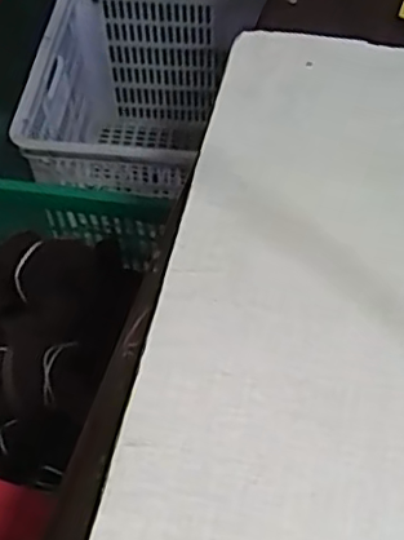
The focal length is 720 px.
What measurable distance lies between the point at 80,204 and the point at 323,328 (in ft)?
2.457

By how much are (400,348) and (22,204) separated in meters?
0.811

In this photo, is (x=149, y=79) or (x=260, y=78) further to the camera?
(x=149, y=79)

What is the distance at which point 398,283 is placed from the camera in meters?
0.302

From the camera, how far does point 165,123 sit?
150.4 cm

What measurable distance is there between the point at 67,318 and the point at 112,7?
64.5 cm

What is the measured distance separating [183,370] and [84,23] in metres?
1.212

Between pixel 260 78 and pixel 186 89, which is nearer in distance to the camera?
pixel 260 78

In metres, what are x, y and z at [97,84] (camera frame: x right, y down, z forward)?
(-0.200, -0.361, 1.468)

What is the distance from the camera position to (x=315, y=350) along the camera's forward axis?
0.280 meters

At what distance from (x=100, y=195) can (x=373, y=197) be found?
0.695 metres

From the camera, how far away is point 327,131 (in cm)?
36.4

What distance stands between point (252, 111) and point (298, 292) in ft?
0.390

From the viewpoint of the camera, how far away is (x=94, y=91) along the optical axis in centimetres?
147.7

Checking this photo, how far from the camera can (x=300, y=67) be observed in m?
0.395

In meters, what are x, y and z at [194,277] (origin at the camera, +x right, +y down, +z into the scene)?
(-0.003, 0.003, 0.304)

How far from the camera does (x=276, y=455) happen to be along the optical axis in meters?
0.253

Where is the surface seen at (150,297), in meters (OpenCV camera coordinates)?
(-0.021, 0.012, 0.305)

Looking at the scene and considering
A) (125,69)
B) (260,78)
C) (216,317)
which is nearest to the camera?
(216,317)

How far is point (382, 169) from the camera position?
0.342m

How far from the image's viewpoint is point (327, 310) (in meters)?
0.291

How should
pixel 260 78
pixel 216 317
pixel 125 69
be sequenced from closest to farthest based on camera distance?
pixel 216 317 < pixel 260 78 < pixel 125 69
